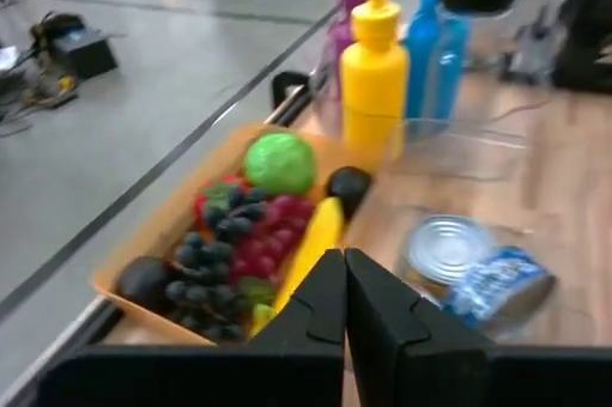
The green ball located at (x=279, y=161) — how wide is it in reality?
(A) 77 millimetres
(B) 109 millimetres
(A)
